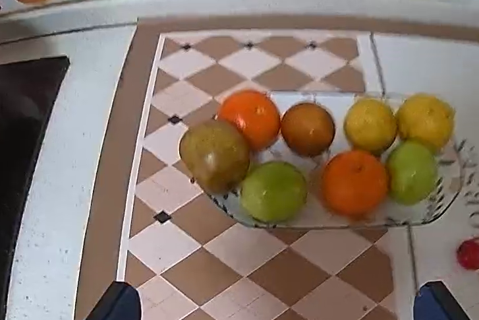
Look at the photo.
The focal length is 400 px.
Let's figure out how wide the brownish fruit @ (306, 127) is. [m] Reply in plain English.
Approximately 0.052 m.
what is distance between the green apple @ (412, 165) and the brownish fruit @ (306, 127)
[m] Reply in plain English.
0.108 m or so.
